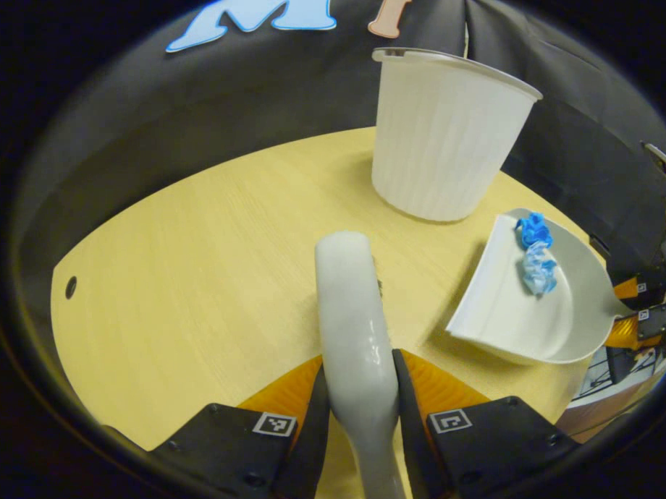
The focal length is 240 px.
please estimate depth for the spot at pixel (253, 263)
approx. 24.3 centimetres

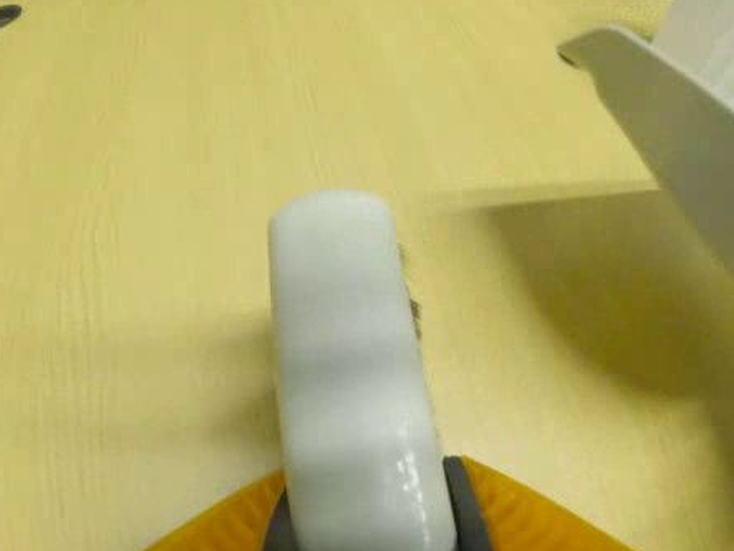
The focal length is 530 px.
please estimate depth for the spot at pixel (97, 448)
approx. 19.9 centimetres

